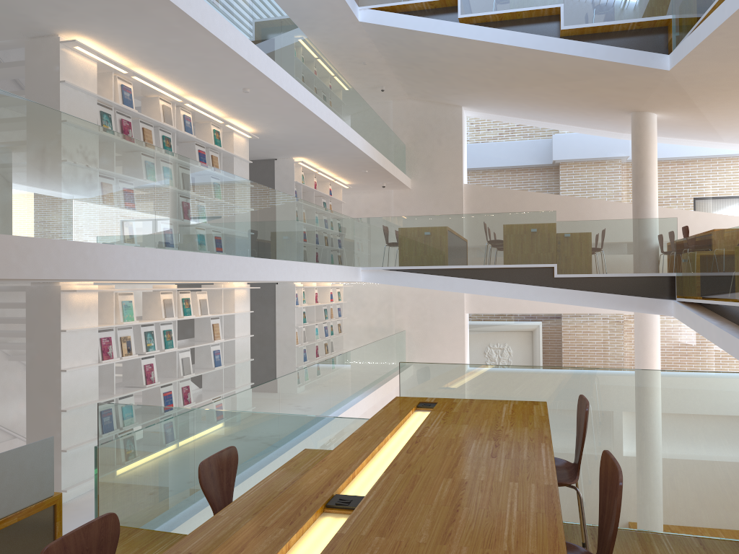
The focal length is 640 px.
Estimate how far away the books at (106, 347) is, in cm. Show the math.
Endpoints: (105, 337), (108, 360)
True size ≈ 21.2 cm
Size in pixels = √((108 - 105)² + (360 - 337)²) = 23 px
Distance = focal length × true size / size in pixels = 640 × 21.2 / 23 = 589.9 cm
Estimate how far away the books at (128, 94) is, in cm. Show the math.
Endpoints: (121, 84), (133, 107)
True size ≈ 25.2 cm
Size in pixels = √((133 - 121)² + (107 - 84)²) = 26 px
Distance = focal length × true size / size in pixels = 640 × 25.2 / 26 = 620.3 cm
